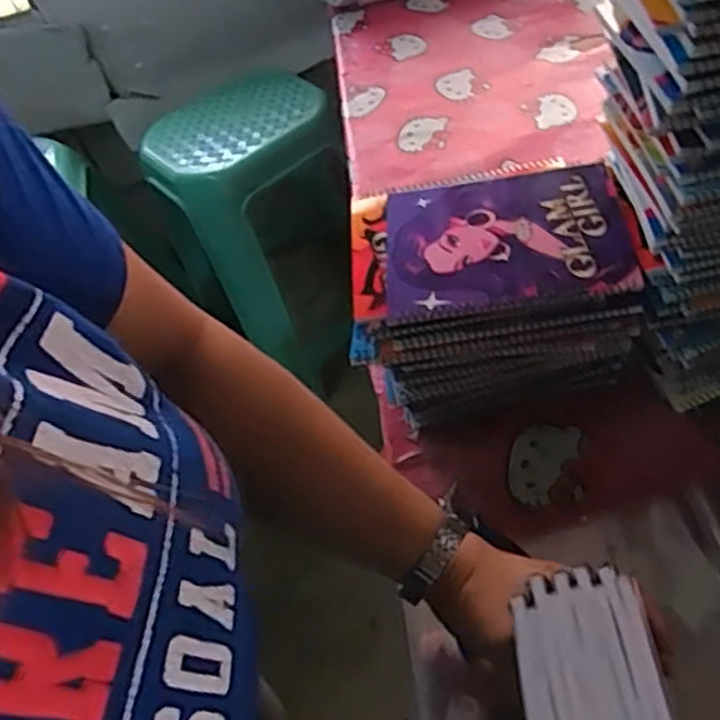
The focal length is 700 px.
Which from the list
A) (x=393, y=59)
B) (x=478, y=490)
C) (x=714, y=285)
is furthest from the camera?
(x=393, y=59)

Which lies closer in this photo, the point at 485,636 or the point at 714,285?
the point at 485,636

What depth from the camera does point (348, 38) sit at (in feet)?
3.677

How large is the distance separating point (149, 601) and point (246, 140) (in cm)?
110.5

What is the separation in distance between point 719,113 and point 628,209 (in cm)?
17.1

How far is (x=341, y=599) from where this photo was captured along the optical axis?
1.391 meters

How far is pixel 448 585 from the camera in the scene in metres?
0.446

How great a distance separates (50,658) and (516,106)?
876 millimetres

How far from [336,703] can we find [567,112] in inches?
39.19

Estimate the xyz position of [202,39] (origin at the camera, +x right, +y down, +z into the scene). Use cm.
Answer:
(-30.3, -64.0, 140.1)

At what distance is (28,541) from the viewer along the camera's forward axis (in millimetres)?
237

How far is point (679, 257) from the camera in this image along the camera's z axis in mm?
479

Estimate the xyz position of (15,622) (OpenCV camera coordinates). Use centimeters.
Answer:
(-8.8, 6.7, 23.0)

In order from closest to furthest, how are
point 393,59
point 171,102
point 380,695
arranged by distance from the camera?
point 393,59 → point 380,695 → point 171,102

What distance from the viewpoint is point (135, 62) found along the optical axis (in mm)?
1431

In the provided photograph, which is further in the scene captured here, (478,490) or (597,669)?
(478,490)

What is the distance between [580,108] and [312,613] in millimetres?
985

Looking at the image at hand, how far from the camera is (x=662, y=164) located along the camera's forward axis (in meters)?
0.430

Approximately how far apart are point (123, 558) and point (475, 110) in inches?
33.07

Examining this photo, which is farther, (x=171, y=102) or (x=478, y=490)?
(x=171, y=102)

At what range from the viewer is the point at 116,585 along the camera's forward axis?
254 millimetres

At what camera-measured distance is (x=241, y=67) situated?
1.394 meters

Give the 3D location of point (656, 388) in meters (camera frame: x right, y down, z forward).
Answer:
(0.275, 0.026, 0.619)
